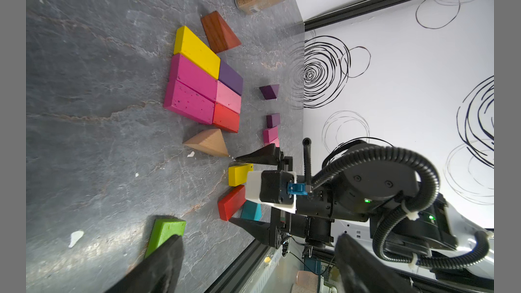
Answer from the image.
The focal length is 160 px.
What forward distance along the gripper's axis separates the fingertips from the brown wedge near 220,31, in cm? 19.9
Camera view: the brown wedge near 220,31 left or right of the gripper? left
